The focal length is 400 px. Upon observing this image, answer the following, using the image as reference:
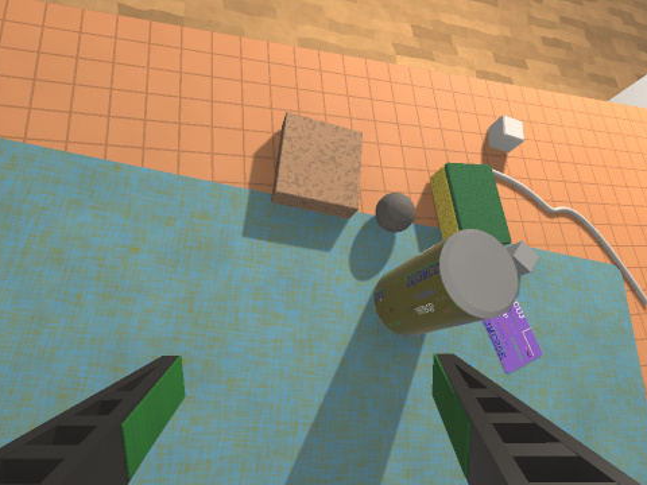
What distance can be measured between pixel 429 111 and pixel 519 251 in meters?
0.20

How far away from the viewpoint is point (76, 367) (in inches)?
11.58

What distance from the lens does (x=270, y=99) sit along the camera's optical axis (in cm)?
42.2

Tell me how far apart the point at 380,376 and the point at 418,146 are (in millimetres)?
262

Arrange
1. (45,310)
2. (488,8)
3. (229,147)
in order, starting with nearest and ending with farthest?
1. (45,310)
2. (229,147)
3. (488,8)

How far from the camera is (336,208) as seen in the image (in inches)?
14.93

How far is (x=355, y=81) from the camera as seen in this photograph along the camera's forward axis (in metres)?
0.46

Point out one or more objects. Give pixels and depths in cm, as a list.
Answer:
- ball (395,212): 37.5 cm
- block (522,257): 41.7 cm
- can (448,286): 26.8 cm
- card (512,338): 41.0 cm
- sponge (469,201): 40.8 cm
- box (318,166): 38.0 cm

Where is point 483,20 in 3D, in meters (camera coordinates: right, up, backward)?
(0.742, 1.027, -1.822)

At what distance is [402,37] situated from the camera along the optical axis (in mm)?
1623

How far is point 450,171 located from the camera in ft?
1.35

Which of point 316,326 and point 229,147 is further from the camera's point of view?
point 229,147

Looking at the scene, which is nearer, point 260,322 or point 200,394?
point 200,394

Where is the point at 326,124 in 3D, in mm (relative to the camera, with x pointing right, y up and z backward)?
(4, 118, -398)

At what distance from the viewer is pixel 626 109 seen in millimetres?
613

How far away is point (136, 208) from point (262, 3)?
1.40 metres

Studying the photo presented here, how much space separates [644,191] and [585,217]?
141 mm

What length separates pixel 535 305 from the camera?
0.43 m
